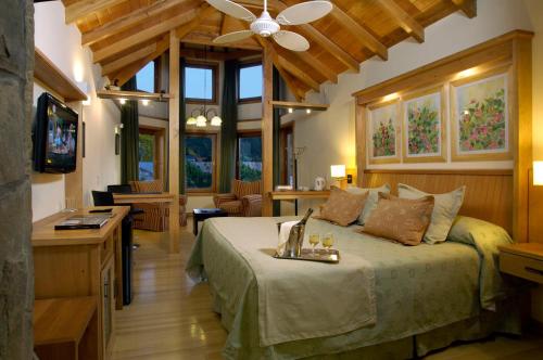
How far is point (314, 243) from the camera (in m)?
2.28
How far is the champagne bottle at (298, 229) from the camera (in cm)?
222.1
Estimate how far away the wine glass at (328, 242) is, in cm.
225.2
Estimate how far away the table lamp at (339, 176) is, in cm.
495.7
